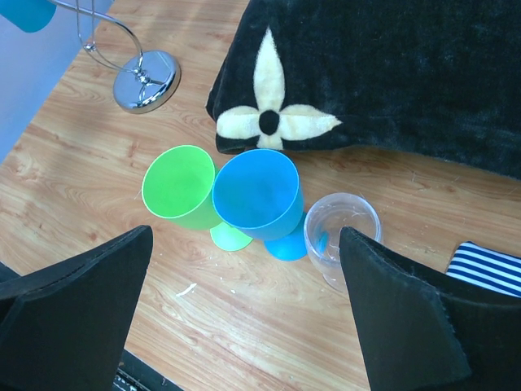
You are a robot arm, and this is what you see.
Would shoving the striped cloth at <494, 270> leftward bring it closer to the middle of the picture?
Yes.
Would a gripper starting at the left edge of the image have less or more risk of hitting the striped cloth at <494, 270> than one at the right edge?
Less.
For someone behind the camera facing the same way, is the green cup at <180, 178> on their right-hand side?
No.
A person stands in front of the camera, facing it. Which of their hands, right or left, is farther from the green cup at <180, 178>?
Left.
